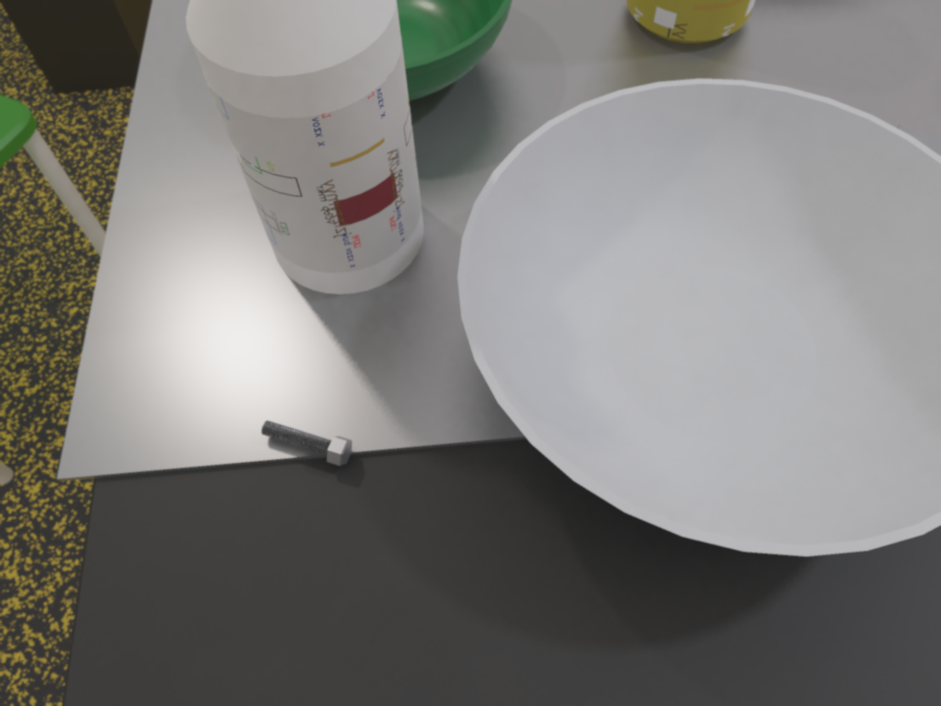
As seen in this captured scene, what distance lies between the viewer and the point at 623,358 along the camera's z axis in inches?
11.94

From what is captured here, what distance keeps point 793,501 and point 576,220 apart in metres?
0.136

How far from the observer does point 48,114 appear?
5.748 feet

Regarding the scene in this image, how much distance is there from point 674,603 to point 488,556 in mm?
65

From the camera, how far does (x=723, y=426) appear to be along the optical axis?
0.287m

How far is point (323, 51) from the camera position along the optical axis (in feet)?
0.758

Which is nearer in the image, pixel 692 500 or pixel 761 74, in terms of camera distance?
pixel 692 500

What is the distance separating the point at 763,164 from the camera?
32.3 centimetres

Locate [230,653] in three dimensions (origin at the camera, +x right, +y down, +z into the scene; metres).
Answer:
(-0.079, 0.099, 0.257)

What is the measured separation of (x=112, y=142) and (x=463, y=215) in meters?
1.611

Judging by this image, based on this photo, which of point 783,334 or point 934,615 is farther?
point 783,334

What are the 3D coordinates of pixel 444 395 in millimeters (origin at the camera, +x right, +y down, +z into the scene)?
(-10, 17, 301)

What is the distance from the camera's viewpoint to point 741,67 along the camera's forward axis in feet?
1.289

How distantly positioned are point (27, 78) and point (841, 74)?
194.6 cm

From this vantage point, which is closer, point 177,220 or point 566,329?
point 566,329

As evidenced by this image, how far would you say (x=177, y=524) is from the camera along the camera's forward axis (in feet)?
0.920

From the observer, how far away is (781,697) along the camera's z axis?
0.246m
